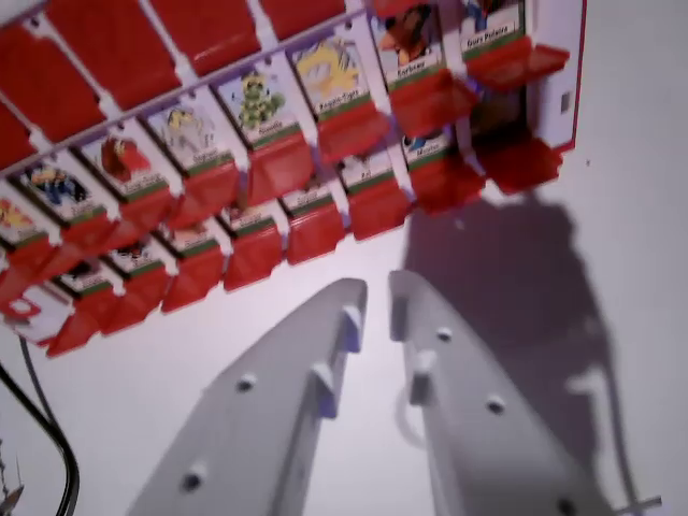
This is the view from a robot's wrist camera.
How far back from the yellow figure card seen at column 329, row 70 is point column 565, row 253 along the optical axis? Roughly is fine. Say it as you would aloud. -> Four centimetres
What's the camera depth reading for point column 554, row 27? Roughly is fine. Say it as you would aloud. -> Fourteen centimetres
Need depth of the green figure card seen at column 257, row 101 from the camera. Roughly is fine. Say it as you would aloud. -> Fifteen centimetres
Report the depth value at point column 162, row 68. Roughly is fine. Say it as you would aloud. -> Thirteen centimetres
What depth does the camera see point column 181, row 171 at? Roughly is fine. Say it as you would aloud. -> Sixteen centimetres
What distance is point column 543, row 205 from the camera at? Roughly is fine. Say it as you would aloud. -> Nineteen centimetres
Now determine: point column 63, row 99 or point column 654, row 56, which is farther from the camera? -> Point column 654, row 56
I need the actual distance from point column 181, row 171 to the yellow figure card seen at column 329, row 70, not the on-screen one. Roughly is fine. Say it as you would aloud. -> Eight centimetres
